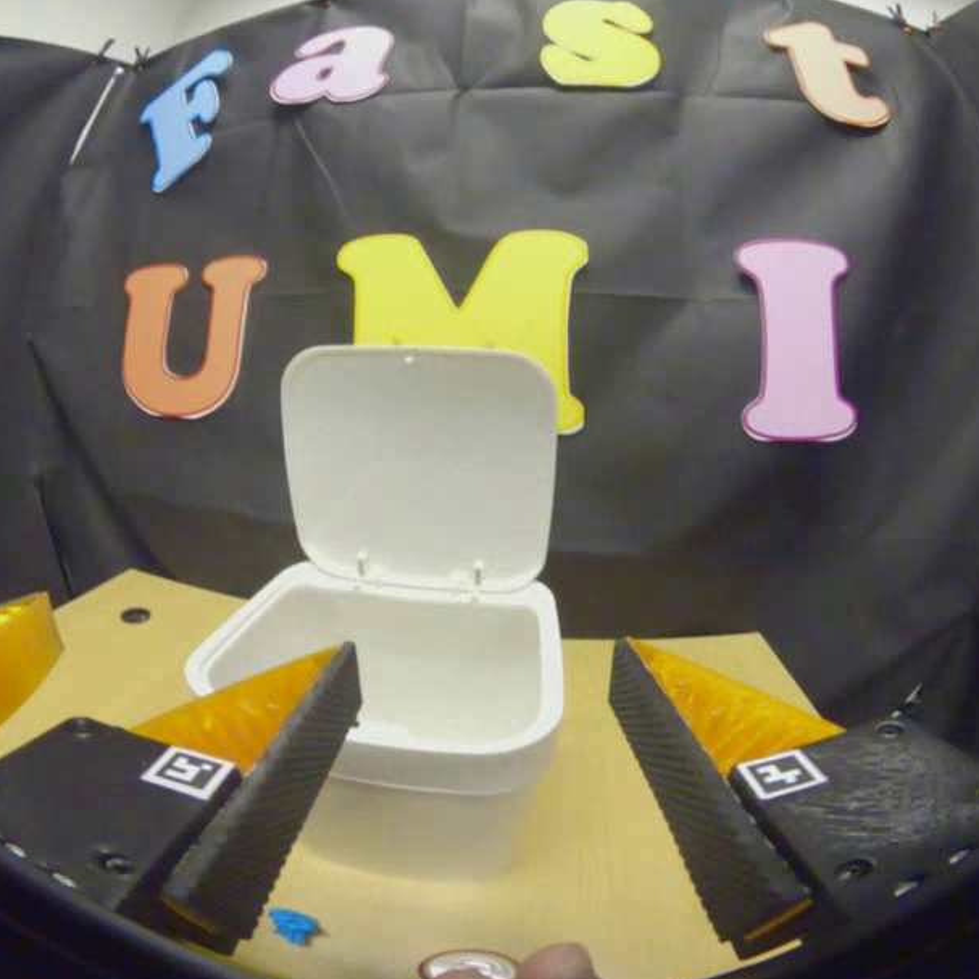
- Could you tell me whether the bin lid located at (416, 420) would fit into a gap 10 inches wide? True or false?
- true
- How far away does the bin lid located at (416, 420) sit from the point where this was shot? Use inches.
- 13.4 inches
